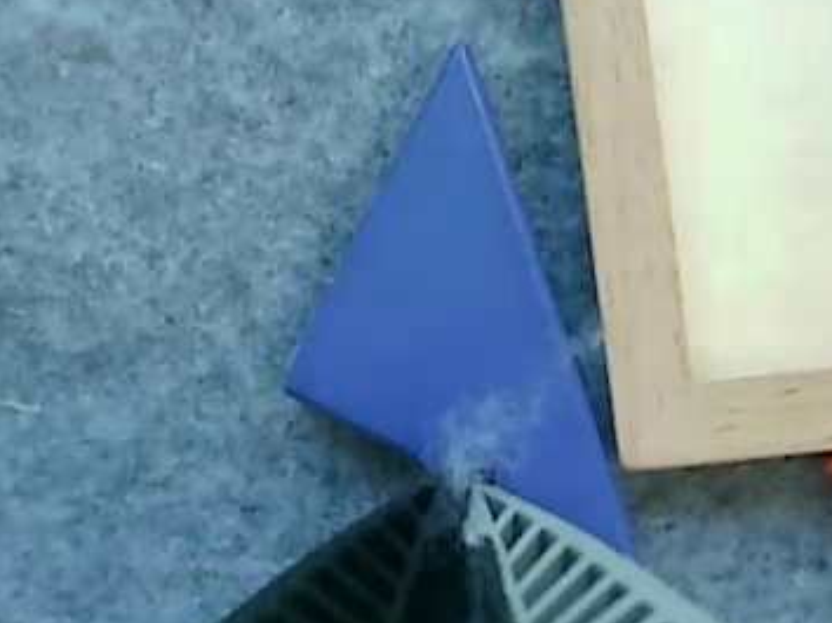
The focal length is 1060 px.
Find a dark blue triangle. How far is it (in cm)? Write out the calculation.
Position in the image: (450, 332)
Opposite edges: (287, 384), (550, 294)
Size in the image = sqrt((550 - 287)^2 + (384 - 294)^2) = 278 px
Actual size ≈ 3.2 cm
Distance from the camera = focal length * actual size / size in the image = 1060 * 3.2 / 278 = 12.2 cm
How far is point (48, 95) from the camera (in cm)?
13.6
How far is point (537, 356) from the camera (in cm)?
12.1
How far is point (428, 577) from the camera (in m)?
0.11
